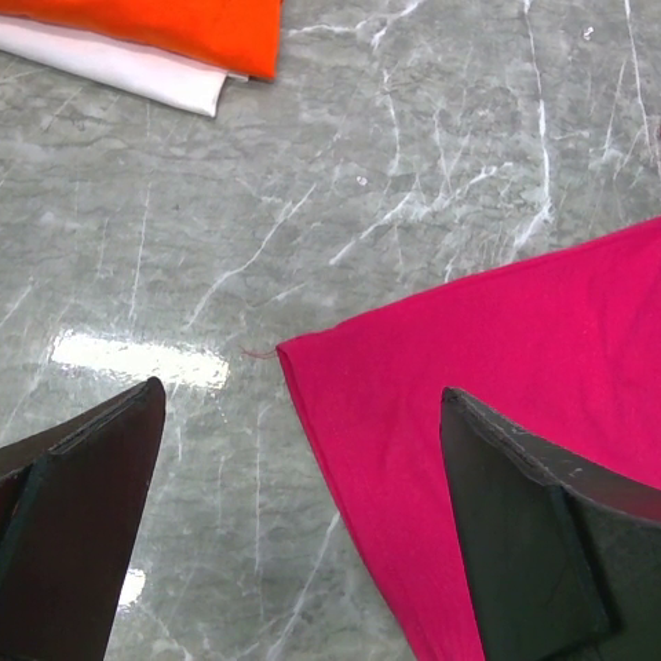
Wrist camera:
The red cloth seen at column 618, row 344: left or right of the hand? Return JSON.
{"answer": "right"}
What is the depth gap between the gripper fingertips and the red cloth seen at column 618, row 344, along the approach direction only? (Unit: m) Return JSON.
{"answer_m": 0.166}
